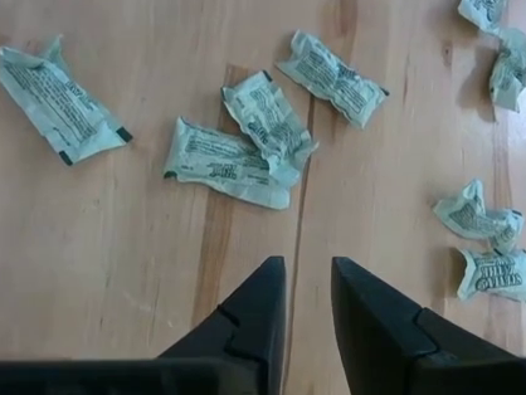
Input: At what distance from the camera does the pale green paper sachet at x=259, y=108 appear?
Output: about 0.190 m
